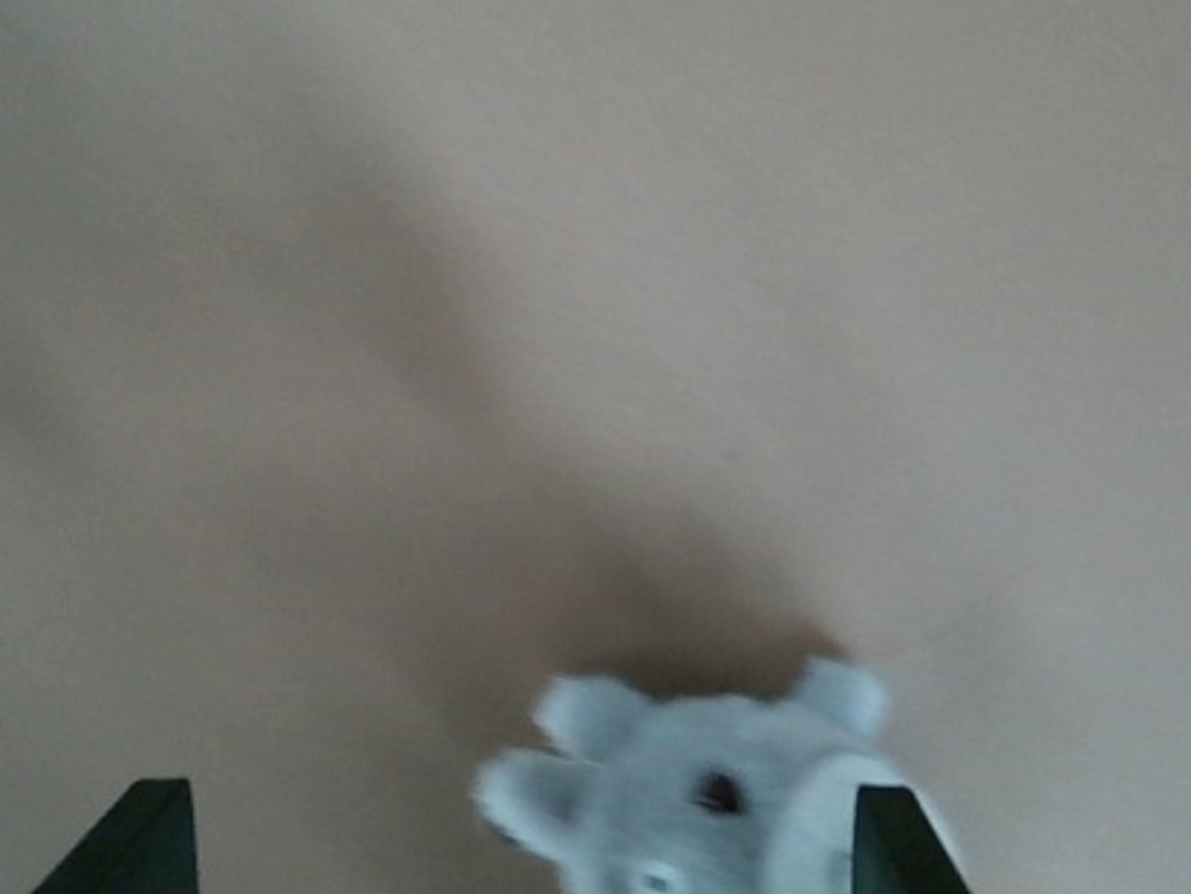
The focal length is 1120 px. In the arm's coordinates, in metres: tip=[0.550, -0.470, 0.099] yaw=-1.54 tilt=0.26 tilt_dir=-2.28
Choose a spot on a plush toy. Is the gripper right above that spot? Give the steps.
Plush toy: at (690, 817)
Spot straight below the gripper: (464, 582)
Offset right in the image ≈ 0.035 m
Offset up in the image ≈ -0.022 m
Image right, in the arm's axes = (cos(yaw), sin(yaw)) = (cos(-1.54), sin(-1.54)) = (0.031, -1.000)
Image up, in the arm's axes = (-sin(yaw), cos(yaw)) = (1.000, 0.031)
Move = offset right × image right + offset up × image up = 0.035 × (0.031, -1.000) + (-0.022) × (1.000, 0.031) = (-0.021, -0.036) m
Target = tip + move = (0.550, -0.470) + (-0.021, -0.036) = (0.529, -0.506) m
Length of the move = √((-0.021)² + (-0.036)²) = 0.042 m
Lined up (within 0.02 m)? 0.042 ≥ 0.02, so no
